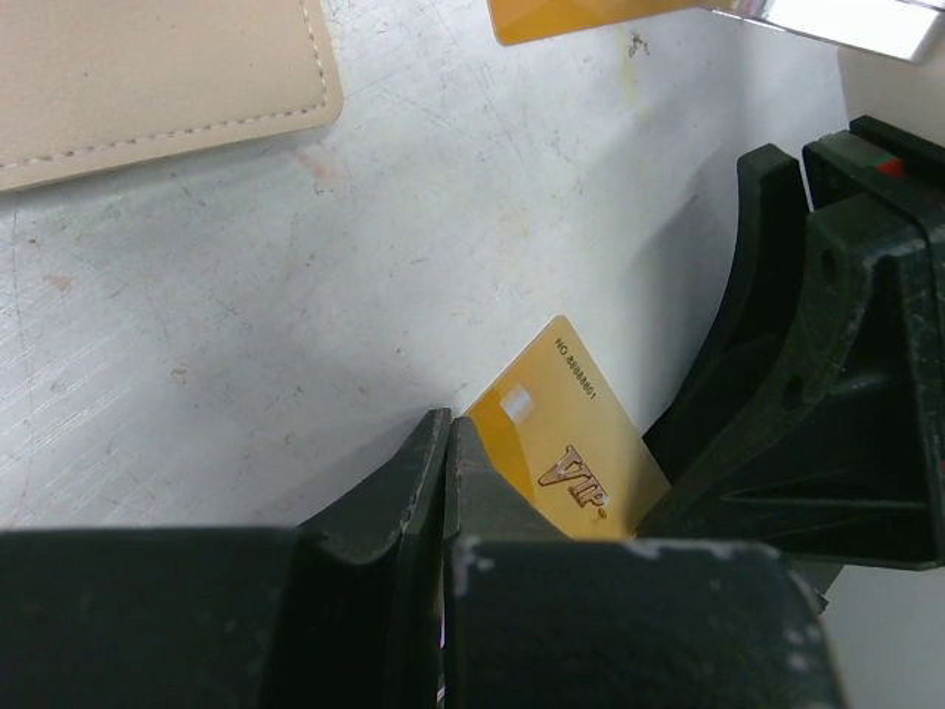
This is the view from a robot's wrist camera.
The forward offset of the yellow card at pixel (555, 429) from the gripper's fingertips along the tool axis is 1.4 cm.
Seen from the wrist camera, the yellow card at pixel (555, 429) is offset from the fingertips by 3.1 cm right.
